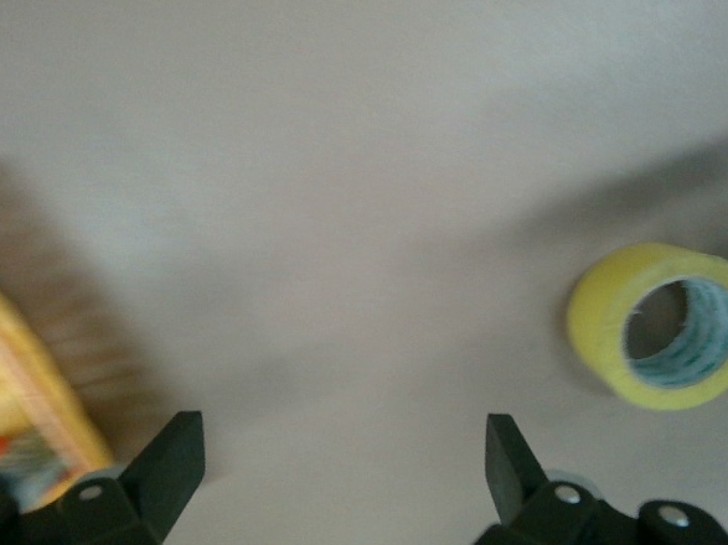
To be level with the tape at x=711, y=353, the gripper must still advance 16 cm.
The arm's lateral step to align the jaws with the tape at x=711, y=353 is 24 cm to the right.
